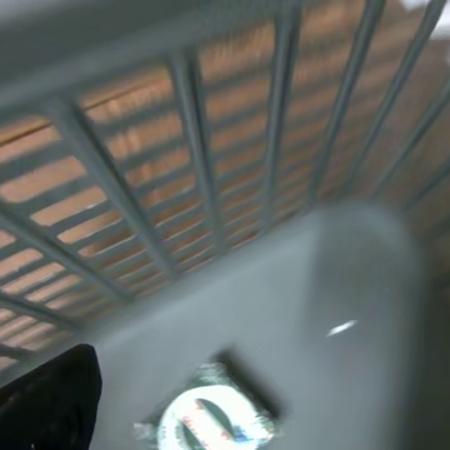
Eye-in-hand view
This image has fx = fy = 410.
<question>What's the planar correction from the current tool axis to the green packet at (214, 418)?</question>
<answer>left by 0.04 meters, then down by 0.17 meters</answer>
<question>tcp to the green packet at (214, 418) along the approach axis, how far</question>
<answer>0.12 meters</answer>
